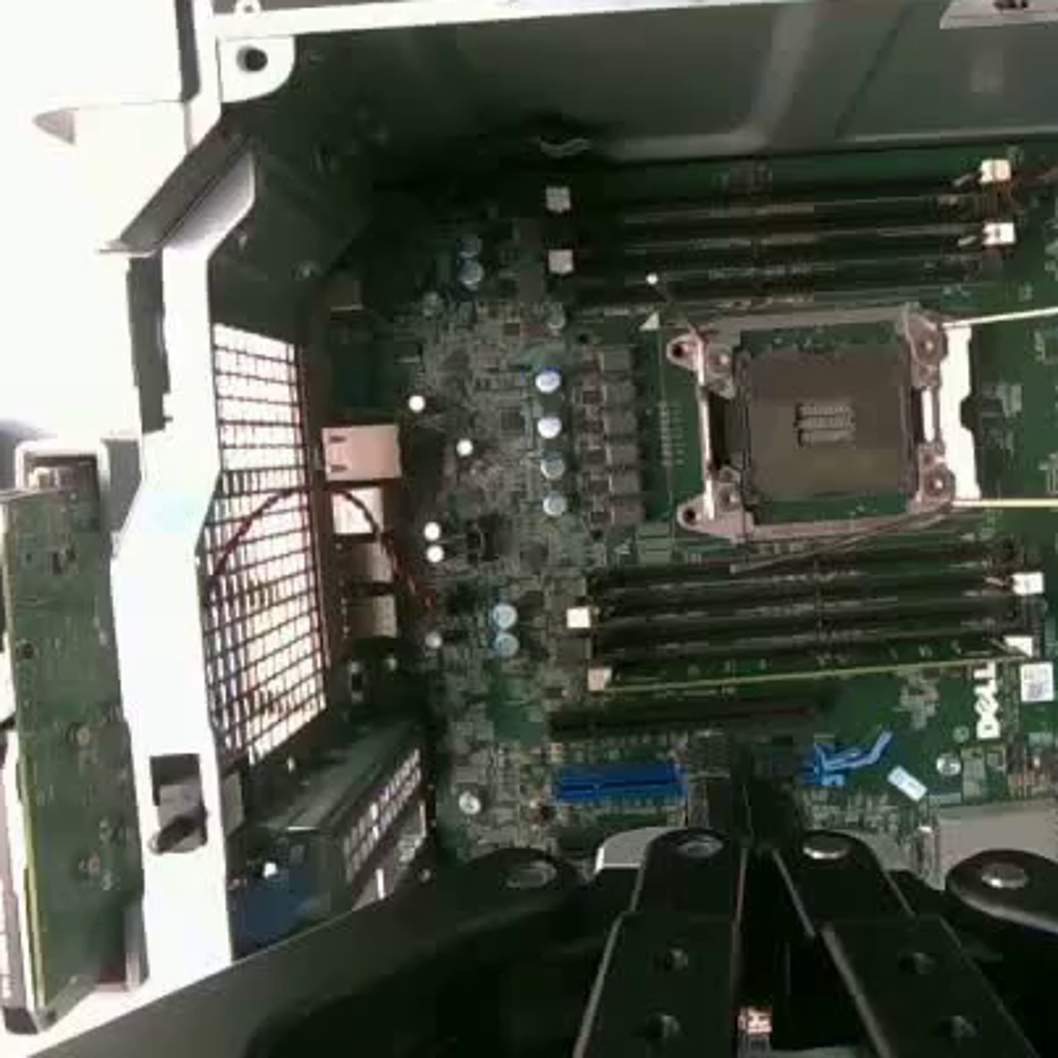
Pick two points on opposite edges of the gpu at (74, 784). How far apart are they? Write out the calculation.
Real size: about 15.6 cm
Opposite edges: (55, 489), (88, 994)
Size in the image = sqrt((88 - 55)^2 + (994 - 489)^2) = 506 px
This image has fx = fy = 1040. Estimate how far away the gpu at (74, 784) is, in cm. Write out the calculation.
Depth = focal length * real size / size in the image = 1040 * 15.6 / 506 = 32.1 cm
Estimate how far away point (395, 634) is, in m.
0.337
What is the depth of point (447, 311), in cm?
35.0
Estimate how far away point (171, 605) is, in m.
0.201
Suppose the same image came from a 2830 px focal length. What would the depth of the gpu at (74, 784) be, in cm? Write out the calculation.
Depth = focal length * real size / size in the image = 2830 * 15.6 / 506 = 87.2 cm
